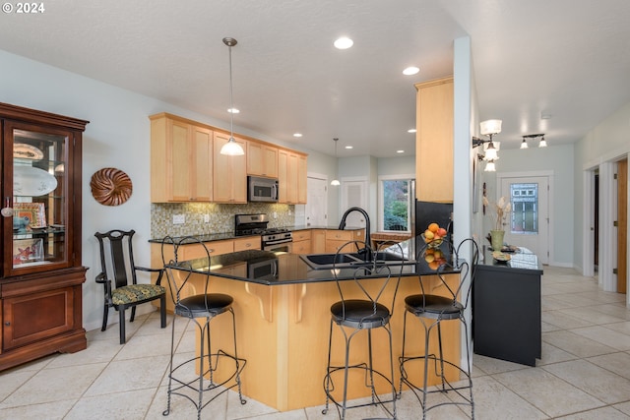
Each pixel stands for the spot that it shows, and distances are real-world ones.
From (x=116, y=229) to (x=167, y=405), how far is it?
86.5 inches

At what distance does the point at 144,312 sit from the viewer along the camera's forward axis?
383 centimetres

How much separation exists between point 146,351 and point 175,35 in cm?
266

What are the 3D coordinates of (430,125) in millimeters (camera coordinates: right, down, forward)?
(1032, -755, 2836)

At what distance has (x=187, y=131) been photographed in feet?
13.1

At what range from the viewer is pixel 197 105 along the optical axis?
4.13 metres

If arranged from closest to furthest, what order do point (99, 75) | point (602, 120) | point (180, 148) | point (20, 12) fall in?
point (20, 12)
point (99, 75)
point (180, 148)
point (602, 120)

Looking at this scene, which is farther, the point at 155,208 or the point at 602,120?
the point at 602,120

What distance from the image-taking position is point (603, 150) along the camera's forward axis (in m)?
4.88

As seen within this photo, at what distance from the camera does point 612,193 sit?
4.77 meters

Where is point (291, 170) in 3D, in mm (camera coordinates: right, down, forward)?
(-440, -749, 6051)

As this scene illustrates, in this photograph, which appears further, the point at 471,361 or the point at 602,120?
the point at 602,120

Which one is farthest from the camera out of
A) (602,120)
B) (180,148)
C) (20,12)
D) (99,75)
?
(602,120)

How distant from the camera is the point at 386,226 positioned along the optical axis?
8031 mm

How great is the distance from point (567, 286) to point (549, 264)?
1973mm

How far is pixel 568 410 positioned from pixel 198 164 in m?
4.19

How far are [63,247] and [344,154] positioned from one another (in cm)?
596

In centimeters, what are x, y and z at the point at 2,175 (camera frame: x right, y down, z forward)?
(-235, -26, 239)

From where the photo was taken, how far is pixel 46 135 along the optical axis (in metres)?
2.65

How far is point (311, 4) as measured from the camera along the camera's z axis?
206cm

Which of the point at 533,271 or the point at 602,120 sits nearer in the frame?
the point at 533,271

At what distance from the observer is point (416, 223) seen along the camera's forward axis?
3.36 meters

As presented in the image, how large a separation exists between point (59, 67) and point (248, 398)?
340 centimetres
